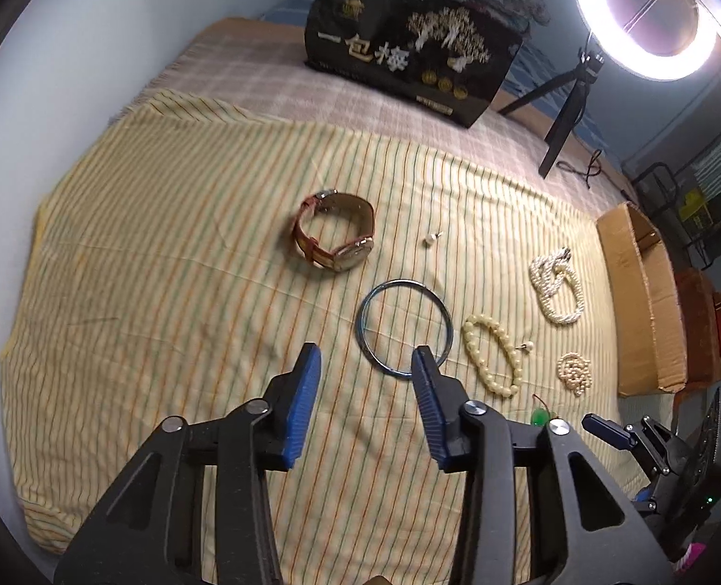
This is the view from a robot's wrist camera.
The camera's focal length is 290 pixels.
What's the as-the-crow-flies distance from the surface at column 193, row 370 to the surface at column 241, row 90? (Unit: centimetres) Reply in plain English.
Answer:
The surface at column 193, row 370 and the surface at column 241, row 90 sit about 28cm from each other.
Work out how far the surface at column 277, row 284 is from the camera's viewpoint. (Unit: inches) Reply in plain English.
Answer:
Seen from the camera, the surface at column 277, row 284 lies at a depth of 7in.
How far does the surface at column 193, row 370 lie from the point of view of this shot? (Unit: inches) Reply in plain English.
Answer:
The z-distance from the camera to the surface at column 193, row 370 is 6in.
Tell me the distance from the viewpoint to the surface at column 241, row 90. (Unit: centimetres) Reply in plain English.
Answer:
The surface at column 241, row 90 sits 24cm from the camera.
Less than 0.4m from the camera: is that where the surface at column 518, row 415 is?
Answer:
Yes
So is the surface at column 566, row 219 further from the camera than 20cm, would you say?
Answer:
Yes
